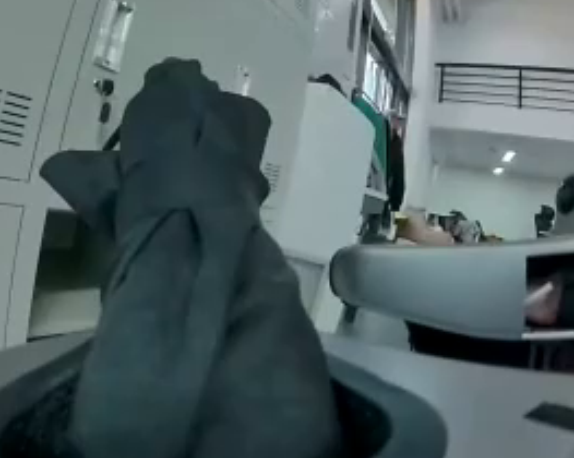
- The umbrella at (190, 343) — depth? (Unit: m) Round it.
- 0.08 m
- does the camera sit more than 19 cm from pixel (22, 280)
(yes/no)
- Yes
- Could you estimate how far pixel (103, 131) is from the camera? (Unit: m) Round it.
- 0.36 m
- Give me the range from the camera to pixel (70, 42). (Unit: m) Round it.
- 0.29 m
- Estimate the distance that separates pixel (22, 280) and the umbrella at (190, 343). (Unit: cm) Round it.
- 38 cm
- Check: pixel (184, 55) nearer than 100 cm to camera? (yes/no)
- Yes
